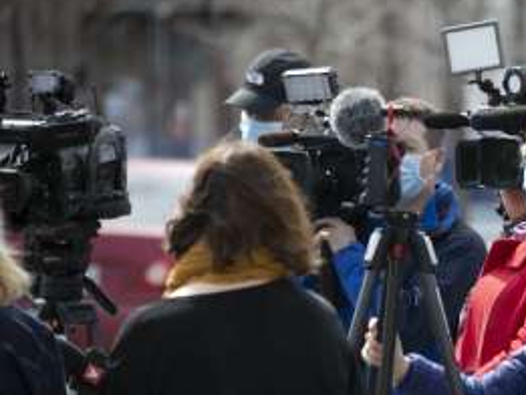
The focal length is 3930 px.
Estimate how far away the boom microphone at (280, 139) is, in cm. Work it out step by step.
Edge pixels: (257, 142), (297, 136)
Physical size parallel to the image plane ≈ 11.8 cm
Apparent size = √((297 - 257)² + (142 - 136)²) = 40 px
Distance from the camera = focal length × physical size / apparent size = 3930 × 11.8 / 40 = 1159.3 cm
